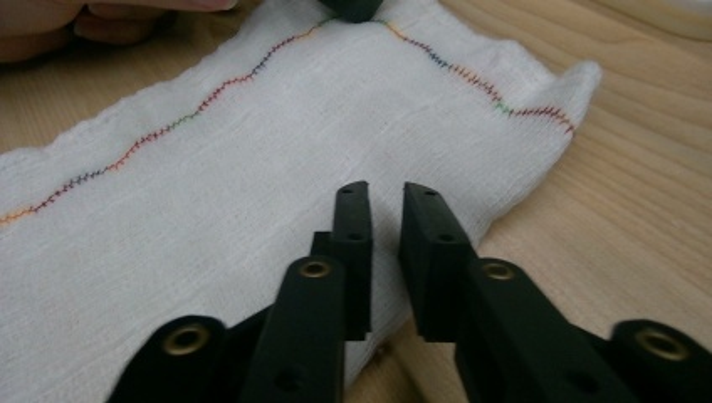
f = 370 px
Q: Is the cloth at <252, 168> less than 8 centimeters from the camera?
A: No
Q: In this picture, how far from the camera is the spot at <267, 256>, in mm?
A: About 100 millimeters
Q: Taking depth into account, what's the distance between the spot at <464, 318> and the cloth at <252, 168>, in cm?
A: About 8.3 centimeters
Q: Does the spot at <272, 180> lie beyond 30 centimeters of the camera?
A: No
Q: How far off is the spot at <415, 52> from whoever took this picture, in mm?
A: About 145 millimeters
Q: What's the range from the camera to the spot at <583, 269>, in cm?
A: About 10.6 centimeters
